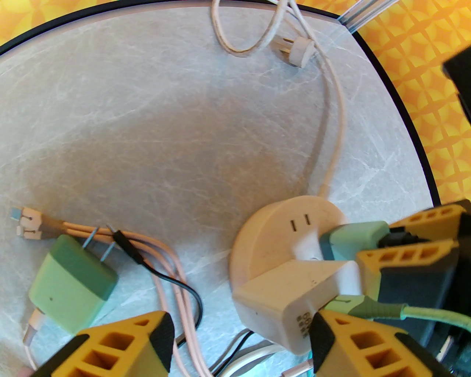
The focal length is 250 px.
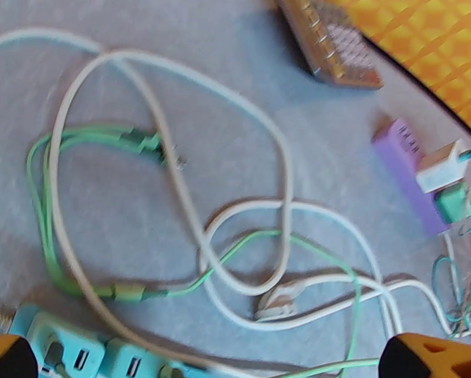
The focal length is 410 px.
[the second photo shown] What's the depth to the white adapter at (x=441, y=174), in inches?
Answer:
Looking through the camera, the white adapter at (x=441, y=174) is about 17.2 inches away.
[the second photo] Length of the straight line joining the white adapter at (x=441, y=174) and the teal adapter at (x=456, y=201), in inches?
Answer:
A string stretched from the white adapter at (x=441, y=174) to the teal adapter at (x=456, y=201) would measure 1.7 inches.
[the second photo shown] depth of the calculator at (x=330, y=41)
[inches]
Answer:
The camera sees the calculator at (x=330, y=41) at a depth of 18.4 inches.
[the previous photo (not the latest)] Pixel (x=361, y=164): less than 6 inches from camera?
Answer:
No.
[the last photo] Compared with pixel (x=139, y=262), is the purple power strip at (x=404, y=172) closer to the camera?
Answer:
No.
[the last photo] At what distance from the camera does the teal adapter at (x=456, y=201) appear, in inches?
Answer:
In camera coordinates, the teal adapter at (x=456, y=201) has a depth of 17.4 inches.
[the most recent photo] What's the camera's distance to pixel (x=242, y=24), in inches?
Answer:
The distance from the camera to pixel (x=242, y=24) is 17.1 inches.
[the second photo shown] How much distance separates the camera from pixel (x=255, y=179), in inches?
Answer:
In camera coordinates, pixel (x=255, y=179) has a depth of 14.8 inches.
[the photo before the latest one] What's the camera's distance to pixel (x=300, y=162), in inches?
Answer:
The depth at pixel (x=300, y=162) is 8.2 inches.
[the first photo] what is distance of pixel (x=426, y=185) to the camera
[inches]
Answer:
The z-distance from the camera to pixel (x=426, y=185) is 13.4 inches.
